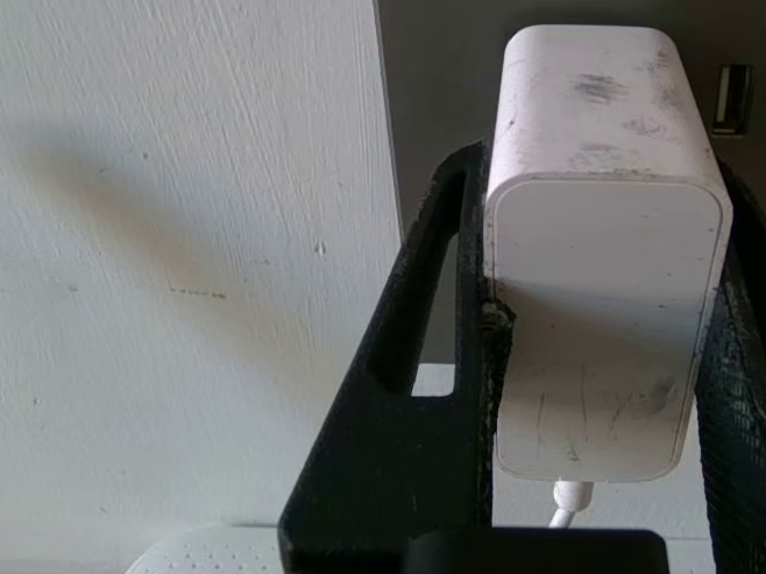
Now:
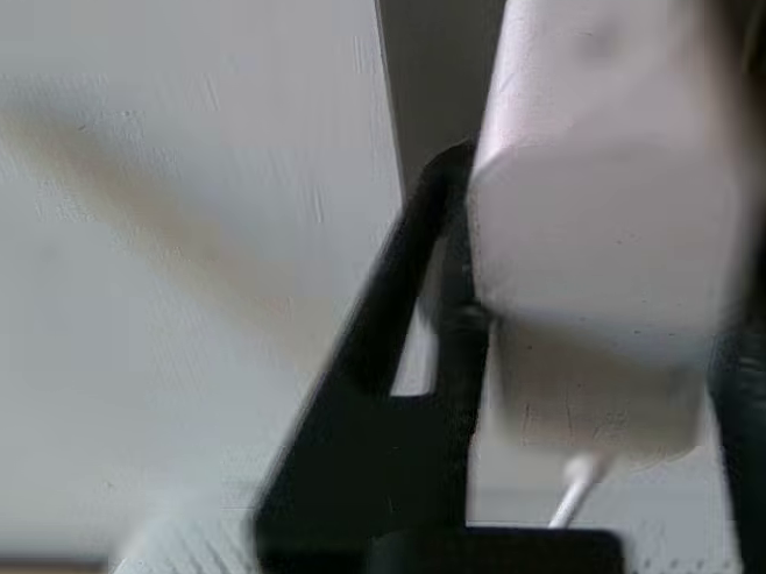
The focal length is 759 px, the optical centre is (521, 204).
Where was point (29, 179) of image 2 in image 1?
[51, 216]
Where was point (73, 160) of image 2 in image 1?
[94, 198]
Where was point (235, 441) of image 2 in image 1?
[235, 474]
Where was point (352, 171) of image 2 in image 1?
[355, 212]
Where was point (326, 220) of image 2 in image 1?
[330, 258]
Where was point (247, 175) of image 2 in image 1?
[257, 214]
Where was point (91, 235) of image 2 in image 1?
[106, 270]
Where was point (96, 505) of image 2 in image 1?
[94, 538]
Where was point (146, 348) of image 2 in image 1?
[152, 381]
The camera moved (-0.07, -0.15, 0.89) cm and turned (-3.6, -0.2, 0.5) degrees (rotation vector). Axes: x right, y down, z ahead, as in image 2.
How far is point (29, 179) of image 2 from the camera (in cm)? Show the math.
Same point in image 1: (51, 216)
Lens distortion: small
With the camera's turn undone = (51, 216) rotated by (3.6, 0.2, -0.5) degrees = (54, 172)
Disparity in x = 54 - 29 = 25 px
Pixels from centre = 54 - 521 = -467 px
Depth = (focal length * move right - pixels from centre * move ahead) / disparity = (759 * (-0.07) - (-467) * 0.89) / 25 = (-53.13 - (-415.63)) / 25 = 362.5 / 25 = 14.5 cm
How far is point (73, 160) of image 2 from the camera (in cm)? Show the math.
Same point in image 1: (94, 198)
Lens distortion: small
With the camera's turn undone = (94, 198) rotated by (3.6, 0.2, -0.5) degrees = (96, 154)
Disparity in x = 96 - 73 = 23 px
Pixels from centre = 96 - 521 = -425 px
Depth = (focal length * move right - pixels from centre * move ahead) / disparity = (759 * (-0.07) - (-425) * 0.89) / 23 = (-53.13 - (-378.25)) / 23 = 325.12 / 23 = 14.1 cm
